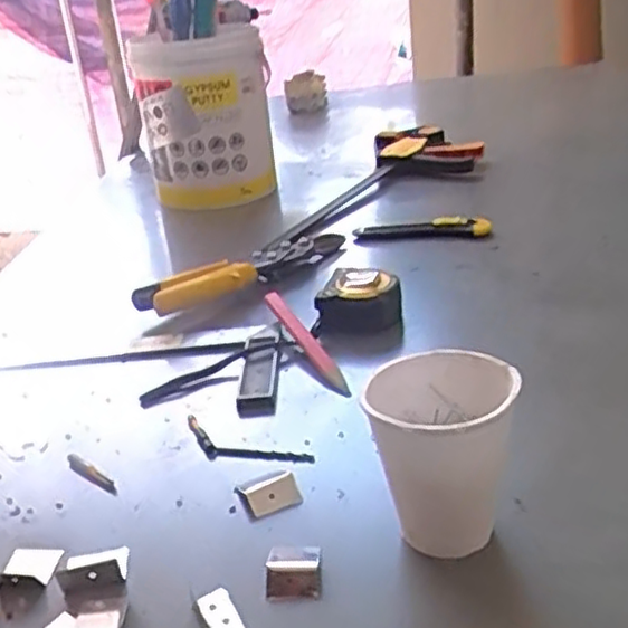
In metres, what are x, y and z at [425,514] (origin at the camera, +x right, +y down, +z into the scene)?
(0.058, 0.104, 0.395)

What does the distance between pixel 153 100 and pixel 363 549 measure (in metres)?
0.784

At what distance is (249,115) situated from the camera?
3.460 feet

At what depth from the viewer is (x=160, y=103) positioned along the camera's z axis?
102.5 centimetres

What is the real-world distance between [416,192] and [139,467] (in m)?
0.684

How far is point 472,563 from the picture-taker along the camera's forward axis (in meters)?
0.393

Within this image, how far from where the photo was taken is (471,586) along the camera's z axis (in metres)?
0.381

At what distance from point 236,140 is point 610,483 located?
28.68 inches

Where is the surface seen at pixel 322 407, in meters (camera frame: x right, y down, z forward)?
(0.006, 0.067, 0.547)

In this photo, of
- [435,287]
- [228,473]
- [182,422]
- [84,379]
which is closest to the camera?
[228,473]

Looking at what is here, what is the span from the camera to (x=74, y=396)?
608 mm

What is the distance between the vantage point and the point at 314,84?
1653mm

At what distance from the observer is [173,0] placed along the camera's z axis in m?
1.089

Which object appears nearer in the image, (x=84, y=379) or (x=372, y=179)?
(x=84, y=379)

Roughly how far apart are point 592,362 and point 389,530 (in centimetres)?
22.6

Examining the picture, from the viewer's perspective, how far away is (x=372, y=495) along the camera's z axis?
1.492 feet

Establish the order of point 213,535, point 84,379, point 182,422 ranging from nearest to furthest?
point 213,535 < point 182,422 < point 84,379

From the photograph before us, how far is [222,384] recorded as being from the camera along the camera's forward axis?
58.1cm

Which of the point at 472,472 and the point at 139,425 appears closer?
the point at 472,472

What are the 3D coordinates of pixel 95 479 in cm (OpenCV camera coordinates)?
(-14.1, 10.7, 49.4)

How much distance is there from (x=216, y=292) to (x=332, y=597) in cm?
38.8

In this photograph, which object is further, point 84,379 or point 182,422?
point 84,379

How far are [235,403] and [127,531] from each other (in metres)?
0.134
